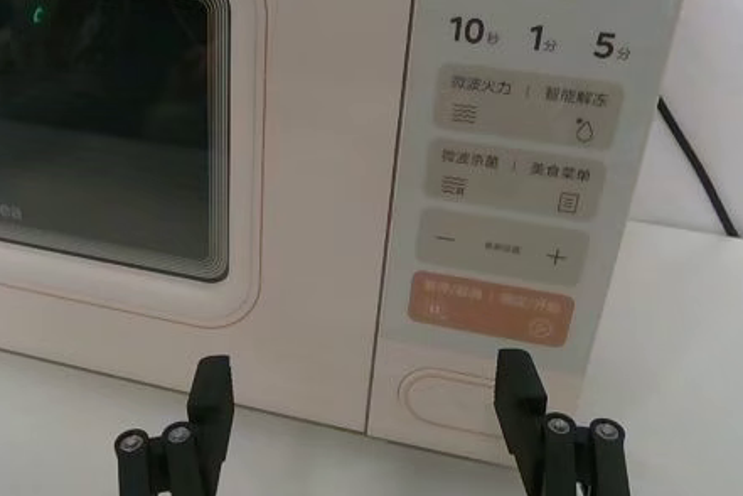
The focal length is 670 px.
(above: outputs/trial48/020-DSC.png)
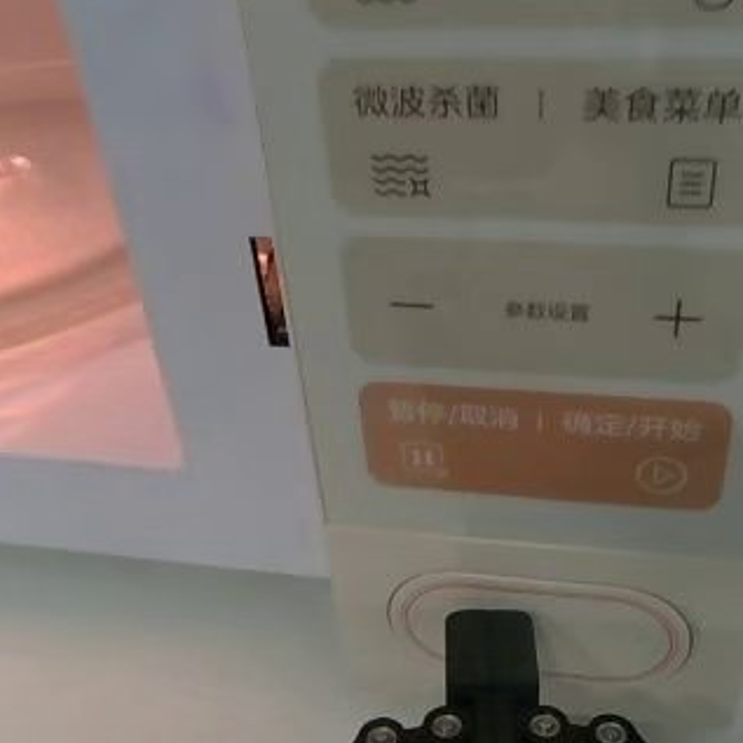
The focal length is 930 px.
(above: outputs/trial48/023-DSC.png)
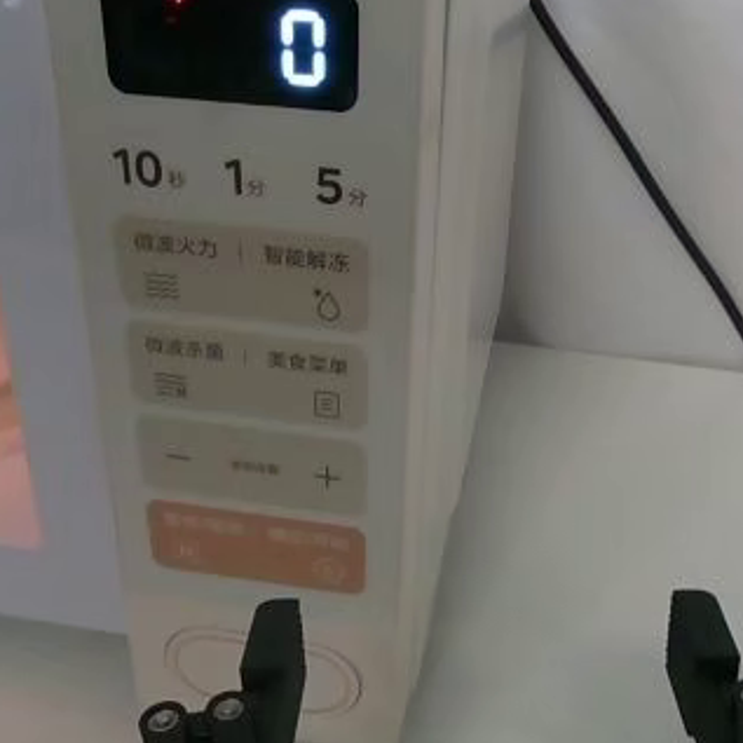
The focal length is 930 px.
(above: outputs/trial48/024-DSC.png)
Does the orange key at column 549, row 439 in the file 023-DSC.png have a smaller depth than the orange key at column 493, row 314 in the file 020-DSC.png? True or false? true
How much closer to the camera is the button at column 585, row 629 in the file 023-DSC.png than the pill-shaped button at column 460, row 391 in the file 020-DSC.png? 8.9 cm
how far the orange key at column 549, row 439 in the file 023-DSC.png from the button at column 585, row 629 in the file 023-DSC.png about 4.7 cm
